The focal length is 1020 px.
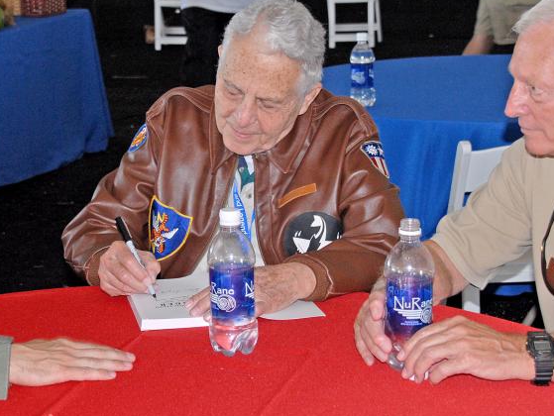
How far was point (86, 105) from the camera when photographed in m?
5.81

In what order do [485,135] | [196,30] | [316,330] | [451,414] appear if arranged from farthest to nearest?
[196,30]
[485,135]
[316,330]
[451,414]

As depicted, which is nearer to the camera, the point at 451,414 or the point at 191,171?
the point at 451,414

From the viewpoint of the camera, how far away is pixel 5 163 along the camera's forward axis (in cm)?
515

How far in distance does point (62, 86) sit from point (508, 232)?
12.8ft

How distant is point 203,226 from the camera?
2160 millimetres

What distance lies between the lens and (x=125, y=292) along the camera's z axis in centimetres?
188

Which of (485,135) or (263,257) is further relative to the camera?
(485,135)

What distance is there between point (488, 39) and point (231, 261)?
4.03 metres

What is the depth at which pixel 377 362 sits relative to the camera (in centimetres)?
160

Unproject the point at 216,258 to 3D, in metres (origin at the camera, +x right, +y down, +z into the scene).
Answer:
(-0.11, 0.09, 1.79)

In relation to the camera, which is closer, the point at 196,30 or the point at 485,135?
the point at 485,135

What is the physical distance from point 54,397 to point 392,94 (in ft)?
7.75

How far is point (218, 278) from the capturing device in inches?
63.9

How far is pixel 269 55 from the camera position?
204 cm

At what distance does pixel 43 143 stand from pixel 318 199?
3.56m

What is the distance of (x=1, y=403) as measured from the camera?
57.3 inches

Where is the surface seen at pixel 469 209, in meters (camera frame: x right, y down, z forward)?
(0.39, 0.00, 2.10)

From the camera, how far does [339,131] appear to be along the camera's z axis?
2170mm

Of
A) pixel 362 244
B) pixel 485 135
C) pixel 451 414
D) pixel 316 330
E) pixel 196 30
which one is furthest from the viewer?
pixel 196 30

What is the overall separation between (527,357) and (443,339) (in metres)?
0.12

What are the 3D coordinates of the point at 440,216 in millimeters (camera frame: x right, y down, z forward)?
(525, 27, 3334)

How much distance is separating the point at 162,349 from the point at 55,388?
0.67 feet
